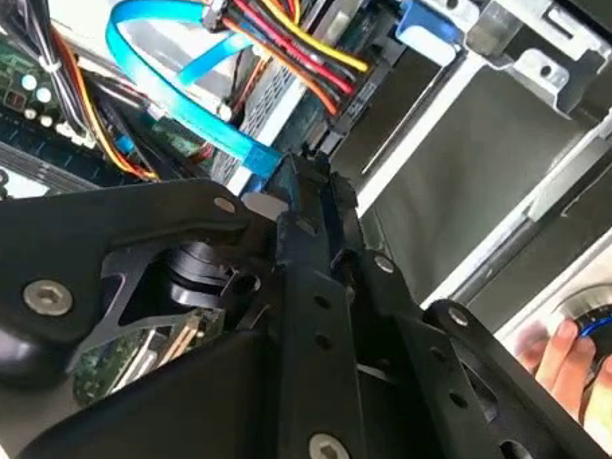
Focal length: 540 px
Work out which of the surface at (509, 131) and the surface at (61, 233) is closer to the camera.
surface at (61, 233)
Give me the depth of the surface at (12, 108). Answer in centimeters. Round it. Leave out the unit.
28
Measure the straight-line distance from the surface at (7, 260) to the surface at (509, 131). Answer in centimeters. Round it. Leave out the unit.
20
Depth ordering question: the surface at (554, 53) in front of the surface at (7, 260) relative to the camera? Answer yes or no.
No
Tell me the distance between the surface at (61, 233) and the surface at (168, 185). Answer in centimeters. Round it. Leave out the unit.
3
What's the range from the camera to the surface at (168, 185) (centimeters)? Round it. Leave out the unit.
11
